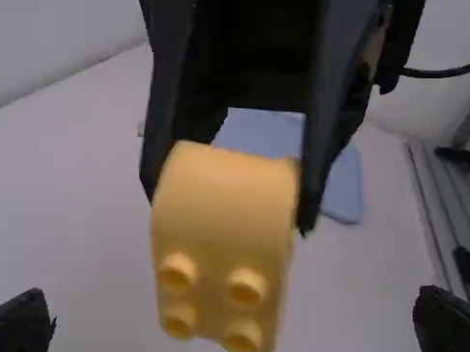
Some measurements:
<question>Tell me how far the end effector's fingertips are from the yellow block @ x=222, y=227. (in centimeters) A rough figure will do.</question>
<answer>The gap from the gripper tips to the yellow block @ x=222, y=227 is around 3 centimeters.</answer>
